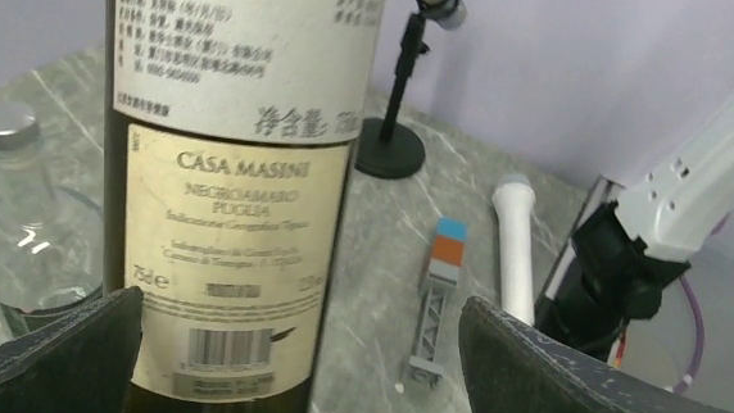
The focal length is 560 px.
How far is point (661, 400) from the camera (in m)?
0.080
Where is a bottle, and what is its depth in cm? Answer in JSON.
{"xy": [245, 4], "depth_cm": 12.0}
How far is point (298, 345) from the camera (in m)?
0.166
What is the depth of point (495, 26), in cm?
74.0
